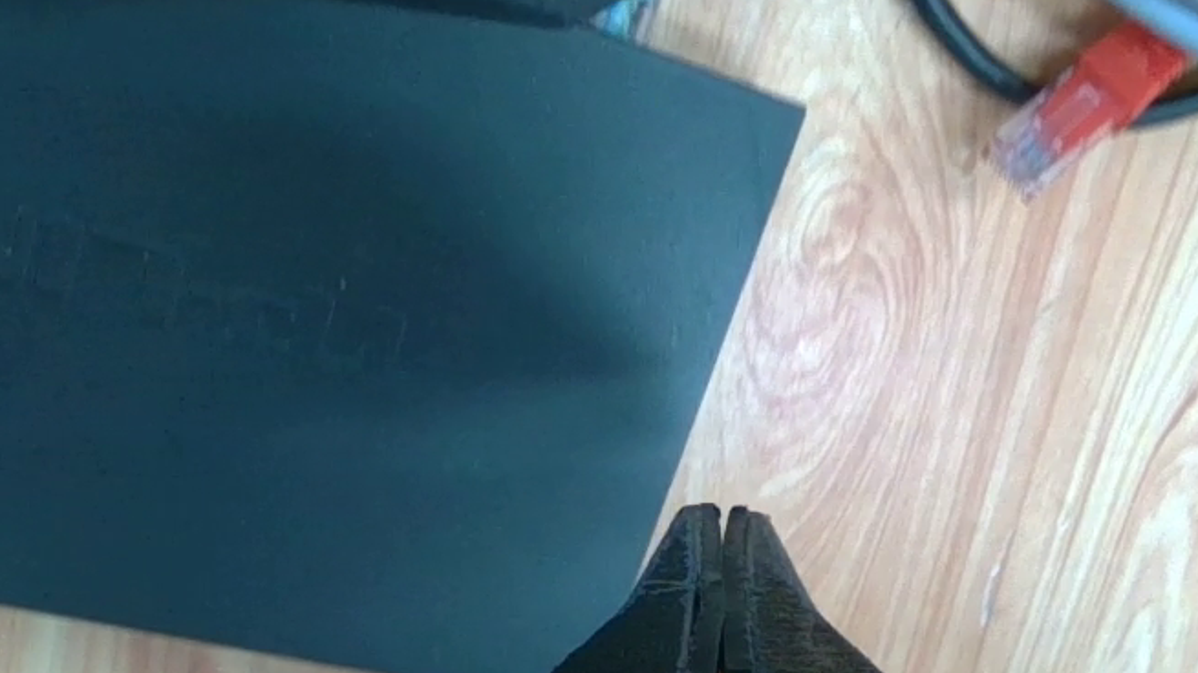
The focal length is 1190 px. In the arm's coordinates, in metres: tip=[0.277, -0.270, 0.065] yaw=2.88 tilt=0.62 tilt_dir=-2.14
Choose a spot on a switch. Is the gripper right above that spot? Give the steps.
Switch: at (94, 277)
Where the gripper would land: (679, 462)
Offset right in the image ≈ -0.079 m
Offset up in the image ≈ 0.031 m
Image right, in the arm's axes = (cos(yaw), sin(yaw)) = (cos(2.88), sin(2.88)) = (-0.966, 0.259)
Image up, in the arm's axes = (-sin(yaw), cos(yaw)) = (-0.259, -0.966)
Move = offset right * image right + offset up * image up = -0.079 * (-0.966, 0.259) + 0.031 * (-0.259, -0.966) = (0.068, -0.050) m
Target = tip + move = (0.277, -0.270) + (0.068, -0.050) = (0.345, -0.320) m
Distance to move = sqrt(0.068^2 + (-0.050)^2) = 0.084 m
Lined up (within 0.02 m)? 0.084 >= 0.02, so no
